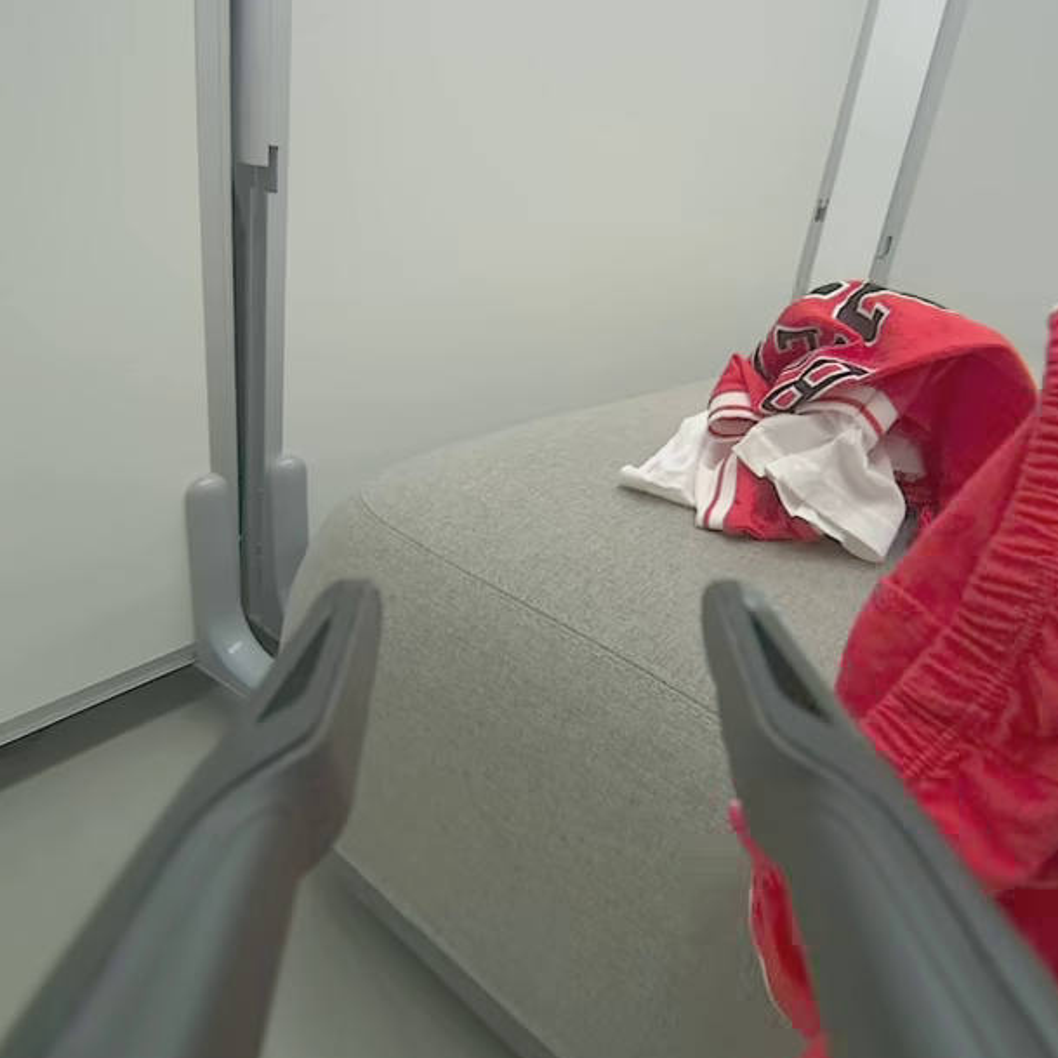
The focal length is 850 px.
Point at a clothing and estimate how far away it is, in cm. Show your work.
Pixel: (874, 393)
Edge pixels: (737, 533), (954, 312)
Size in the image = sqrt((954 - 737)^2 + (533 - 312)^2) = 310 px
Actual size ≈ 14.8 cm
Depth = focal length * actual size / size in the image = 850 * 14.8 / 310 = 40.6 cm
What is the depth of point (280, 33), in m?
0.609
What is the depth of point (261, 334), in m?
0.699
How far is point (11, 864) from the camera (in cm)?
62.2
